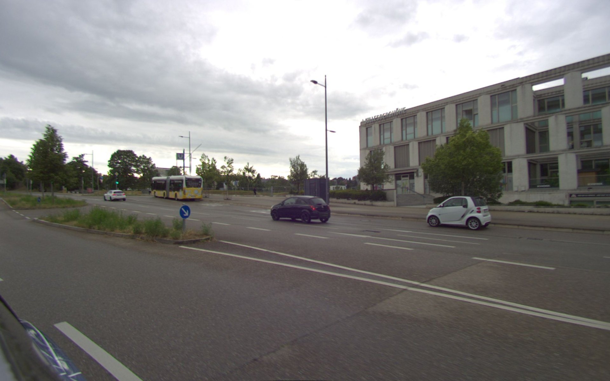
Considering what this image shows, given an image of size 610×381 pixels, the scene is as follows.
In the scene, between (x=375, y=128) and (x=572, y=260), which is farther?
(x=375, y=128)

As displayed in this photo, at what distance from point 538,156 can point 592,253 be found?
30679 mm

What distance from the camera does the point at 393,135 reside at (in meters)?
49.0

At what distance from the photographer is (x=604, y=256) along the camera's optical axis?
8585 mm

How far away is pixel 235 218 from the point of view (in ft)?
70.5

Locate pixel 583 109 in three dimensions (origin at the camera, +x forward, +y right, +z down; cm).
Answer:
(3093, 2767, -758)

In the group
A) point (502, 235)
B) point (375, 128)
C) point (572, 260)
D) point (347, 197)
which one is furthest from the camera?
point (375, 128)

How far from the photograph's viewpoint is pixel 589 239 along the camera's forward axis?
39.2 ft

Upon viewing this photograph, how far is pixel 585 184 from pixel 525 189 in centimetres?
533

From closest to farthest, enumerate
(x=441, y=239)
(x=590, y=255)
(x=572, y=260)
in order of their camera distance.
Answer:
(x=572, y=260), (x=590, y=255), (x=441, y=239)

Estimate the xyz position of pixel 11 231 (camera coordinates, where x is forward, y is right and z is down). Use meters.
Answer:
(12.43, -11.31, 1.60)

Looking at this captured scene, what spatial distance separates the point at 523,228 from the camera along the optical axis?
15.0 metres

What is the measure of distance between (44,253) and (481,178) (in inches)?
1064

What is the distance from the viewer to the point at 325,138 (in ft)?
80.5

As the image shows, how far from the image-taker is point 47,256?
757 centimetres

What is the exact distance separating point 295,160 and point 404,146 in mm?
16637

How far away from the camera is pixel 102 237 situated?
409 inches

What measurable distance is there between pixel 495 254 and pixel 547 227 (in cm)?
843

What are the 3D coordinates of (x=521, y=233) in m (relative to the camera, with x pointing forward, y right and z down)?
(13.63, 9.53, 1.86)

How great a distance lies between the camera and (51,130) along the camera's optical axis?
97.0 feet

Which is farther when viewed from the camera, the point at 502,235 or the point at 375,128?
the point at 375,128

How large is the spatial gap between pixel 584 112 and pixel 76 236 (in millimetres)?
41737

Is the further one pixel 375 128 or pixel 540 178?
pixel 375 128
